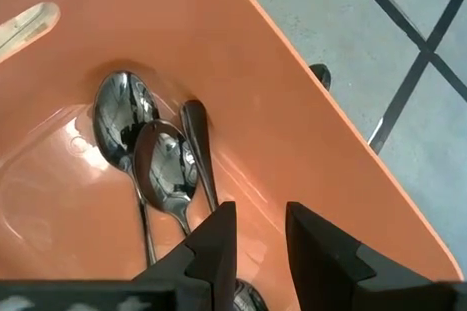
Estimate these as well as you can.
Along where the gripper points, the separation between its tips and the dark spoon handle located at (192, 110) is 13.1 cm.
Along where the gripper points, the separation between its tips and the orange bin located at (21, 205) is 8.3 cm.
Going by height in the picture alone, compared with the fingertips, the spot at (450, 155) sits higher.
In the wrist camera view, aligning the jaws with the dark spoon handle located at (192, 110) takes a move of 3.8 cm to the left and 0.9 cm up.
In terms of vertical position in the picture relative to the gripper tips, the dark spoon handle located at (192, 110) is further up.
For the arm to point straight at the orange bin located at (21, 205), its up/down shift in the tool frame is 4.1 cm down.
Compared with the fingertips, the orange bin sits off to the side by 14.3 cm to the left.
